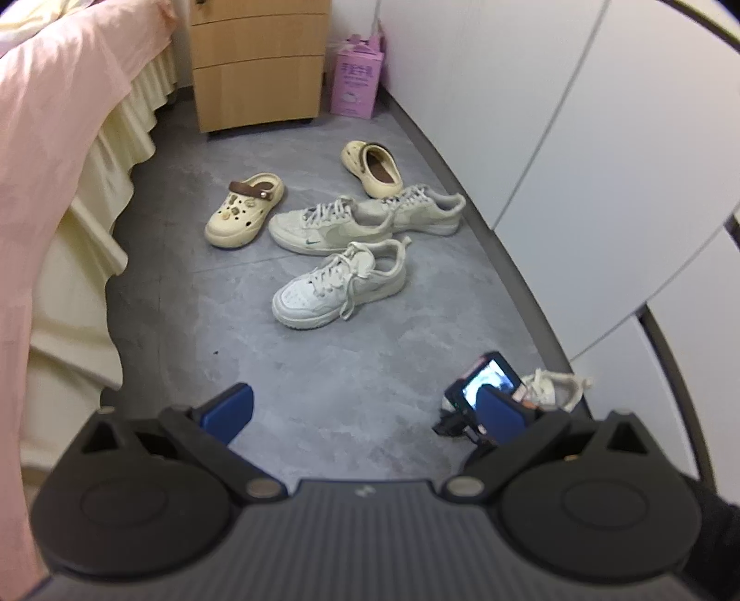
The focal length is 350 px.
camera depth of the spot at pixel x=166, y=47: 700 millimeters
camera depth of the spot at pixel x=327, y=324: 668 millimeters
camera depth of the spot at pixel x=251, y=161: 916 millimeters
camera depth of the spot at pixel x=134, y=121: 521 millimeters
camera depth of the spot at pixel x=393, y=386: 622 millimeters
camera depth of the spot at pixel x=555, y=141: 514 millimeters
